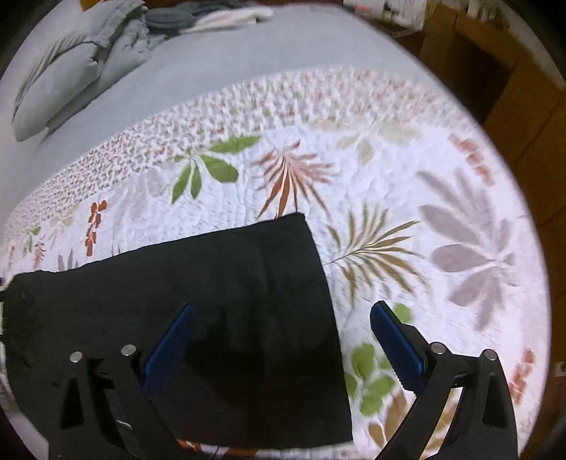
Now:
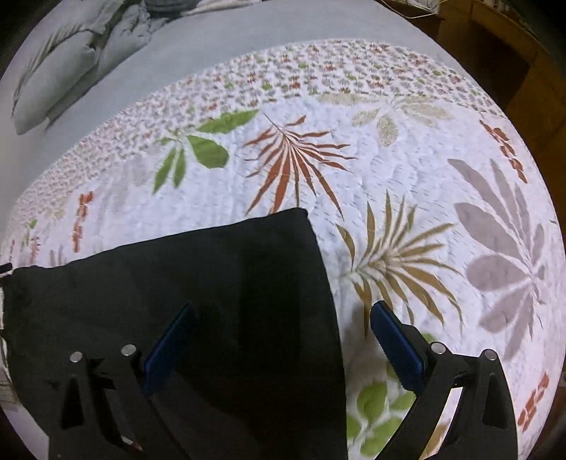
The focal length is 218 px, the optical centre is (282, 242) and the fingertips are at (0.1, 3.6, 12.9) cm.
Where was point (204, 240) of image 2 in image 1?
[219, 240]
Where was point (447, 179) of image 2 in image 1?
[413, 187]
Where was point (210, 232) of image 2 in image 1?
[228, 233]
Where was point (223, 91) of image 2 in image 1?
[229, 116]
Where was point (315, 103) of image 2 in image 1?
[307, 131]
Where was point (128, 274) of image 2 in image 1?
[141, 275]
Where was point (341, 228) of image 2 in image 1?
[330, 227]
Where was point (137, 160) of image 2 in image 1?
[152, 174]
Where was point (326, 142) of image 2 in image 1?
[316, 162]
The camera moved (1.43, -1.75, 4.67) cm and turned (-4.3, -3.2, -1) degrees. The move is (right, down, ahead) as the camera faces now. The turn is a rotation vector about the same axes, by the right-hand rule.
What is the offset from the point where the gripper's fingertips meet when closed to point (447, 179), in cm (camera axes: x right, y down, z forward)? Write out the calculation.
Match in image 1: (413, 187)
Lens distortion: too large to triangulate
Depth ≈ 13.9 cm
Right of the camera ≈ 13.9 cm
Down from the camera ≈ -5.3 cm
From the fingertips = (right, down, depth) − fingertips = (13.9, -5.3, 13.9) − (0.1, 3.6, 12.9) = (13.8, -8.9, 1.0) cm
If I closed now, would that point be between the fingertips? no
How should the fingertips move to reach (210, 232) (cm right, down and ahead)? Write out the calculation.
Match in image 1: (228, 233)
Lens distortion: small
Corrected for the turn = (228, 233) rotated by (4.3, 3.2, 1) degrees = (241, 216)
Parallax in x = 241 − 210 = 31 px
Pixels from centre = 241 − 282 = -41 px
Depth = (focal length × move right − pixels from centre × move ahead) ÷ parallax = (218 × 1.43 − (-41) × 4.67) ÷ 31 = (311.74 − (-191.47)) ÷ 31 = 503.21 ÷ 31 = 16.2 cm
Right of the camera ≈ -5.6 cm
Down from the camera ≈ -0.7 cm
From the fingertips = (right, down, depth) − fingertips = (-5.6, -0.7, 16.2) − (0.1, 3.6, 12.9) = (-5.7, -4.3, 3.3) cm
If I closed now, would that point be between the fingertips? no
